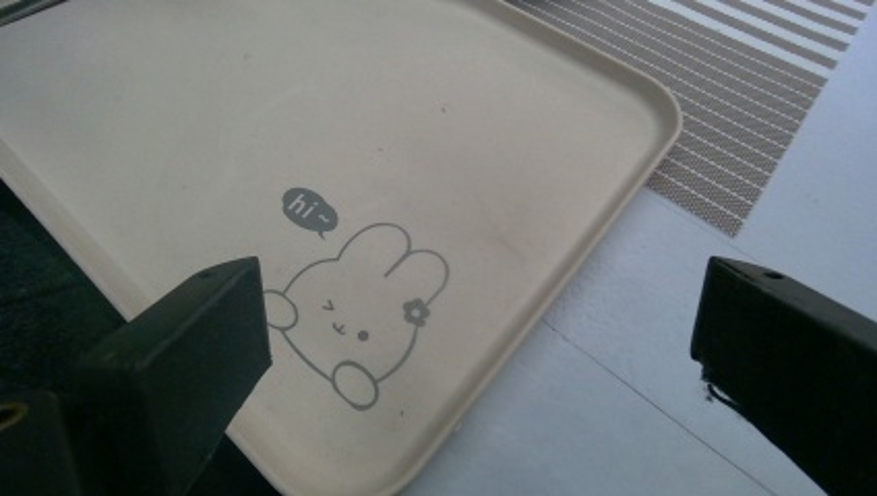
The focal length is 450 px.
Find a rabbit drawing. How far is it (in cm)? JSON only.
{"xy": [356, 311], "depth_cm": 18.9}
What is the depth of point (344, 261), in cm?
20.0
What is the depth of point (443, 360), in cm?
18.0
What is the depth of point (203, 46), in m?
0.268
